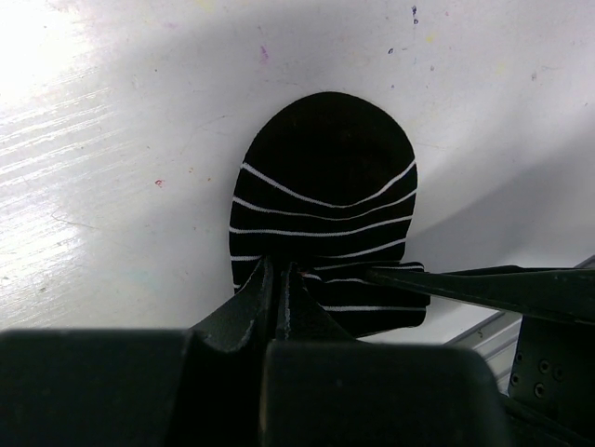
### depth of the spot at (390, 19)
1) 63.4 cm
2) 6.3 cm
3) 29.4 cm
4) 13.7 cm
4

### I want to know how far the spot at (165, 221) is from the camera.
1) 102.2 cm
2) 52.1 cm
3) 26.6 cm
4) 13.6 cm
4

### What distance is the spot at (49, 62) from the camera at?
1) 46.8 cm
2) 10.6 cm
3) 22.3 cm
2

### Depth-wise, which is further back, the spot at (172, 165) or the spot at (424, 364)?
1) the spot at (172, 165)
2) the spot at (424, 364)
1

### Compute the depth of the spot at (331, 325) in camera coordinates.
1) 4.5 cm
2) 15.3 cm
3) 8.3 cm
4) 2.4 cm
3

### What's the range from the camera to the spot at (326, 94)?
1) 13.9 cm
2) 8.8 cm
1

